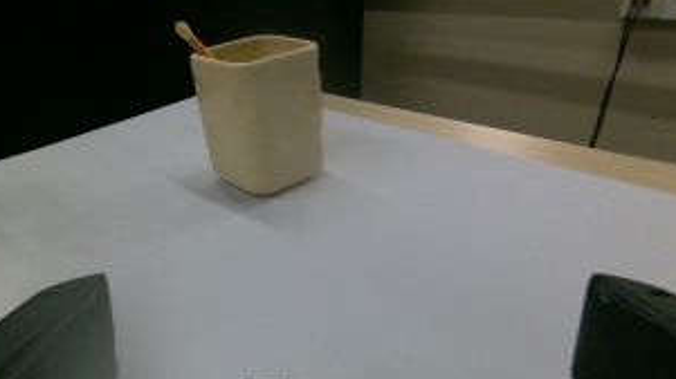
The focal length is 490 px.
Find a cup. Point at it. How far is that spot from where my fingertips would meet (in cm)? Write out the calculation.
Where the fingertips would meet: at (338, 296), depth ≈ 11.2 cm
Cup: at (259, 81), depth ≈ 35.2 cm
Forward = object depth - fingertip depth = 35.2 - 11.2 = 24.0 cm
Right of the fingertips ≈ -3.8 cm
Down from the fingertips ≈ -13.8 cm
Straight-line distance = sqrt(forward^2 + right^2 + down^2) = sqrt(24.0^2 + (-3.8)^2 + (-13.8)^2) = 27.9 cm
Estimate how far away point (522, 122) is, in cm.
144.7
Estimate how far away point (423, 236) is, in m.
0.338
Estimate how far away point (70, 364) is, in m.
0.075
